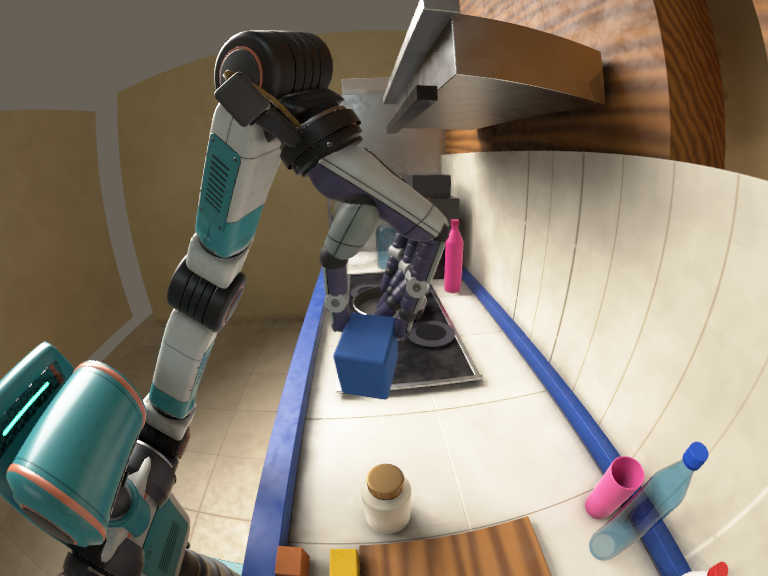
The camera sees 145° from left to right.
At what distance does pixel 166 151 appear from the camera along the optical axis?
218.3 cm

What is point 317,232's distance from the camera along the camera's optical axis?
265.6cm

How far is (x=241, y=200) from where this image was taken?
0.252m

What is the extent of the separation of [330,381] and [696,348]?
31.07 inches

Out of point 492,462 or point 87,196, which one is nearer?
point 492,462

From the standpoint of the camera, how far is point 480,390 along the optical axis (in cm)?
69.8

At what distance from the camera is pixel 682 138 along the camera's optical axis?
28.7cm

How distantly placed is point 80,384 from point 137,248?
330.3cm

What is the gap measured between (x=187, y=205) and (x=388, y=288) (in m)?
2.982

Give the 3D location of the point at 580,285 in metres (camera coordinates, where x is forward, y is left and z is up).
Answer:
(0.573, -0.435, 0.006)

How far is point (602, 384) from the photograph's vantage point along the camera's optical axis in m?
0.491

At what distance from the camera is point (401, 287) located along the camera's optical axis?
247 millimetres

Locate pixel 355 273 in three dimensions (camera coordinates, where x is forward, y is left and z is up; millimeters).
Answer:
(1423, 134, 68)

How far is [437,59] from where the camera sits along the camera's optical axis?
0.457 m

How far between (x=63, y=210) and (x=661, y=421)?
13.753 feet

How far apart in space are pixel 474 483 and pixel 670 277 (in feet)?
1.608

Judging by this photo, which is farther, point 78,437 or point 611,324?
point 611,324

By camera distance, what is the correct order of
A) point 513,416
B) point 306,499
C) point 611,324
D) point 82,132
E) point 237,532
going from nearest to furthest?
point 306,499 → point 611,324 → point 513,416 → point 237,532 → point 82,132

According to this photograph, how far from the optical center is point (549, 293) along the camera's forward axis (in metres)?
0.705

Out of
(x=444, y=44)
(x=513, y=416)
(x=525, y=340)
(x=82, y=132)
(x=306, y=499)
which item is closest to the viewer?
(x=444, y=44)

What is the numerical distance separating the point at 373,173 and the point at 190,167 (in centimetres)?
296.3

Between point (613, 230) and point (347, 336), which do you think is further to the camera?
point (613, 230)

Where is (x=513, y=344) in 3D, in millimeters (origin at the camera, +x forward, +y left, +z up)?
(867, -400, -175)
